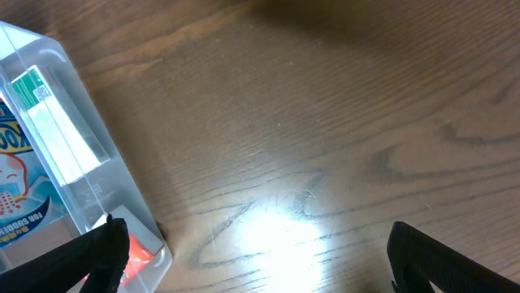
If the hand keeps moving straight where it points, how far until the fingertips are level with the container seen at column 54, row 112? Report lengths in centimetres.
Answer: About 18.7cm.
left/right distance from the fingertips to the container
Report lengths in centimetres.
Answer: Left by 21.1cm.
